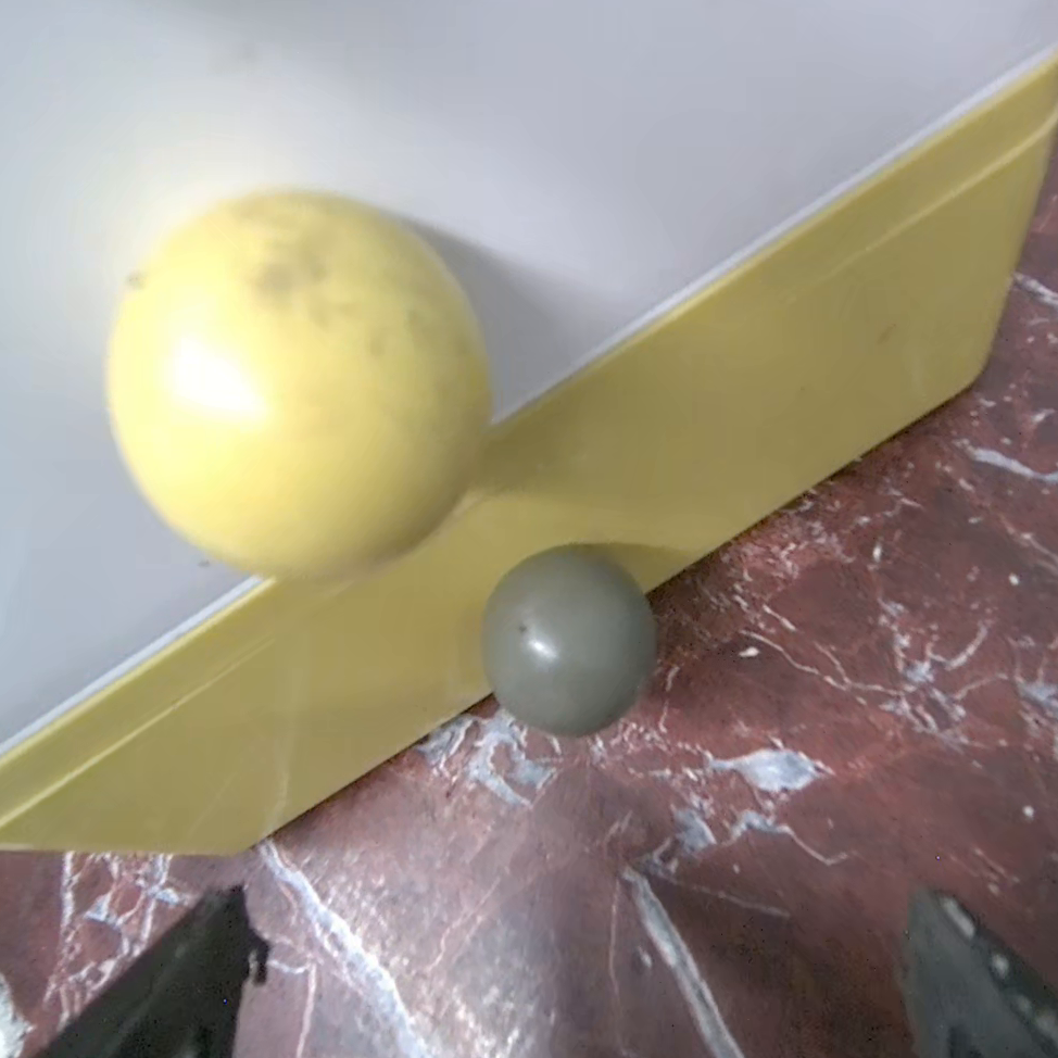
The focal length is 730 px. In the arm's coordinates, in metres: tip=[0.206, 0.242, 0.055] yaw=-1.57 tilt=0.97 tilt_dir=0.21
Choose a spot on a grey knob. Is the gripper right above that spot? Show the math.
Grey knob: pixel (568, 642)
Where the gripper would land: (646, 925)
Error right in the image ≈ -0.001 m
Error up in the image ≈ 0.035 m
Image right, in the arm's axes = (cos(yaw), sin(yaw)) = (cos(-1.57), sin(-1.57)) = (0.001, -1.000)
Image up, in the arm's axes = (-sin(yaw), cos(yaw)) = (1.000, 0.001)
Move = error right · image right + error up · image up = -0.001 · (0.001, -1.000) + 0.035 · (1.000, 0.001) = (0.035, 0.001) m
Target = tip + move = (0.206, 0.242) + (0.035, 0.001) = (0.241, 0.243) m
Length of the move = √(0.035² + 0.001²) = 0.035 m
Lined up (within 0.02 m)? 0.035 ≥ 0.02, so no
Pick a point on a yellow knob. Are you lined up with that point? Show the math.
Yellow knob: pixel (297, 381)
Where the gripper would land: (646, 925)
Error right in the image ≈ 0.002 m
Error up in the image ≈ 0.029 m
Image right, in the arm's axes = (cos(yaw), sin(yaw)) = (cos(-1.57), sin(-1.57)) = (0.001, -1.000)
Image up, in the arm's axes = (-sin(yaw), cos(yaw)) = (1.000, 0.001)
Move = error right · image right + error up · image up = 0.002 · (0.001, -1.000) + 0.029 · (1.000, 0.001) = (0.029, -0.002) m
Target = tip + move = (0.206, 0.242) + (0.029, -0.002) = (0.235, 0.240) m
Length of the move = √(0.029² + (-0.002)²) = 0.029 m
Lined up (within 0.02 m)? 0.029 ≥ 0.02, so no
